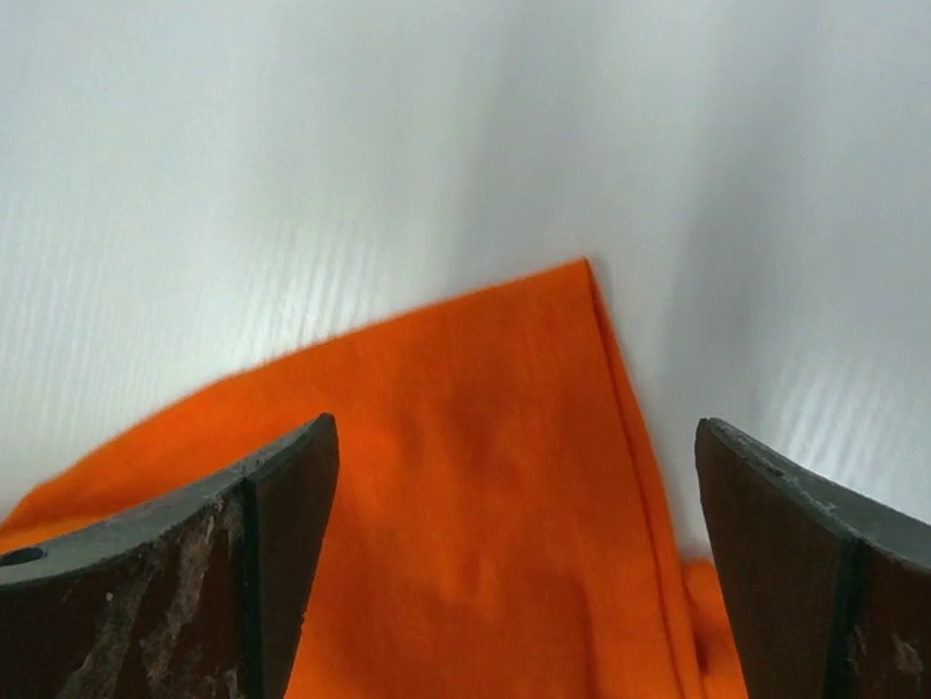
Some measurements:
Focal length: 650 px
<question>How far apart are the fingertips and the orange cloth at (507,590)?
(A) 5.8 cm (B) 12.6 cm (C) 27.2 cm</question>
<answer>(A) 5.8 cm</answer>
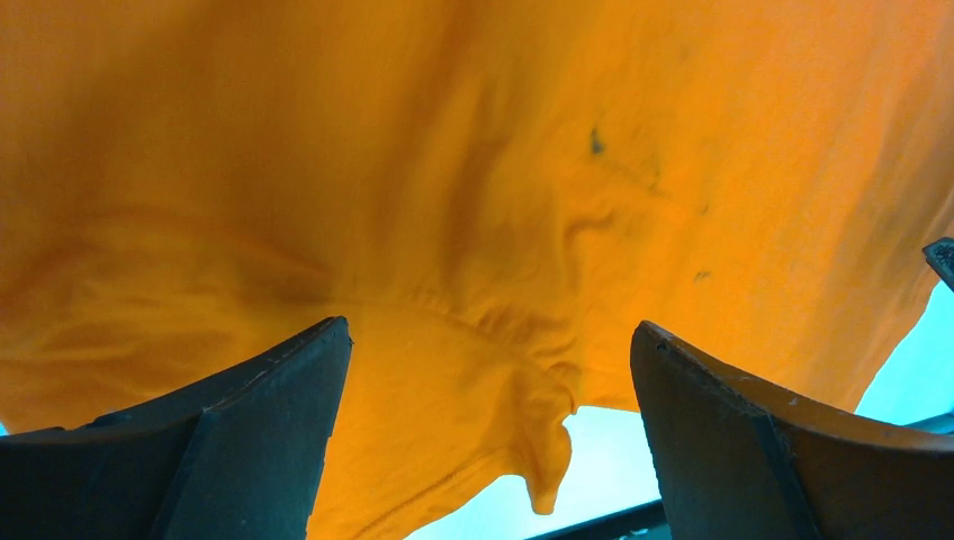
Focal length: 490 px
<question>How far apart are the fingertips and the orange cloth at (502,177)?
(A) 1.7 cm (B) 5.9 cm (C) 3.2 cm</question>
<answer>(B) 5.9 cm</answer>
